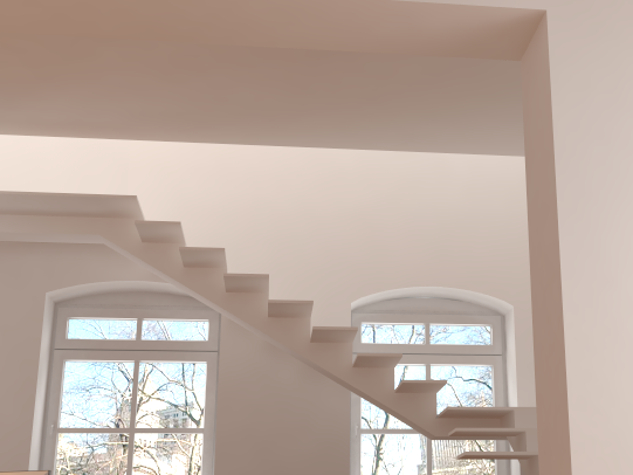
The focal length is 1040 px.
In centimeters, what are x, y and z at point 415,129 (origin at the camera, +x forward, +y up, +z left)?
(684, 72, -66)

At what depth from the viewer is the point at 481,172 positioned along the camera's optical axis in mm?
8515

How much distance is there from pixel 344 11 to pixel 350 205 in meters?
3.87

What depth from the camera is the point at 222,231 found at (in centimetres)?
827

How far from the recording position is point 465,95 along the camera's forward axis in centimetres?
632

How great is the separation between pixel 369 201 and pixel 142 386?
10.1 feet

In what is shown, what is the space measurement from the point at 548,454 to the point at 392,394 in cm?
304

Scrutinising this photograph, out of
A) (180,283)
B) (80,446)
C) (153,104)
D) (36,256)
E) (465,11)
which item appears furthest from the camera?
(80,446)

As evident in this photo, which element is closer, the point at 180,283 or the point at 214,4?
the point at 214,4

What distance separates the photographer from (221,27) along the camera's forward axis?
15.7ft

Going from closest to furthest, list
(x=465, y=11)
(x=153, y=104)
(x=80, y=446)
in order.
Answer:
(x=465, y=11) → (x=153, y=104) → (x=80, y=446)

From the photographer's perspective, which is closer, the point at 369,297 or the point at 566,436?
the point at 566,436

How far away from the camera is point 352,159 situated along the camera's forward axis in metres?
8.49

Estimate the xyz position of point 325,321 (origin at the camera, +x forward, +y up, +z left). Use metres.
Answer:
(8.09, -0.65, -0.08)

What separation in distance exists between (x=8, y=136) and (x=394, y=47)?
14.7ft

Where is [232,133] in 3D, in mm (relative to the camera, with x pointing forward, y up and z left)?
(7003, 689, 553)

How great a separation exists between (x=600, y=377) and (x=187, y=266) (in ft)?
13.1

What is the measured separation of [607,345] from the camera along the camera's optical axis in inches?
160

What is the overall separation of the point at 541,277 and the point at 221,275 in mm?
3425

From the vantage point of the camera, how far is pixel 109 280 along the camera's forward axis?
812 cm

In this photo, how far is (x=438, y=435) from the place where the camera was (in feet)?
23.6

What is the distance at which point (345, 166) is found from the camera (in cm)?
848

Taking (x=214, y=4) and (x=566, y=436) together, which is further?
(x=214, y=4)
